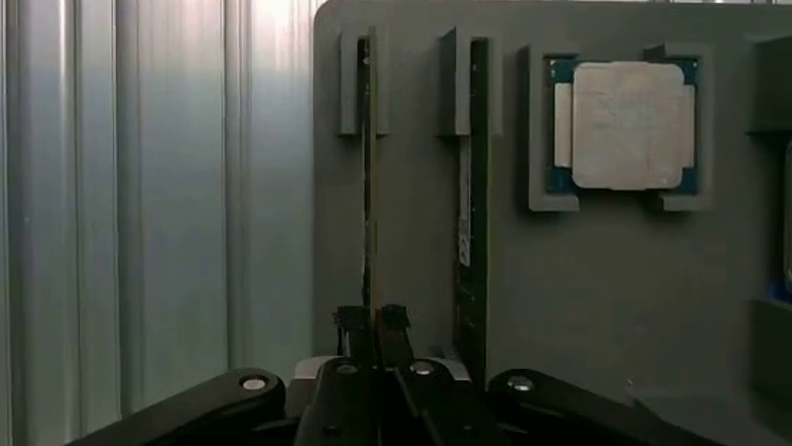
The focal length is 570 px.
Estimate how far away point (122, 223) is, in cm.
20.6
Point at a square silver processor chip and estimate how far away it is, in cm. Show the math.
Location: (631, 105)
Edge pixels: (633, 62), (633, 189)
Size in the image = 189 − 62 = 127 px
True size ≈ 4.3 cm
Depth = focal length × true size ÷ size in the image = 570 × 4.3 ÷ 127 = 19.3 cm
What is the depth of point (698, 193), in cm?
19.2
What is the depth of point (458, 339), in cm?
19.7
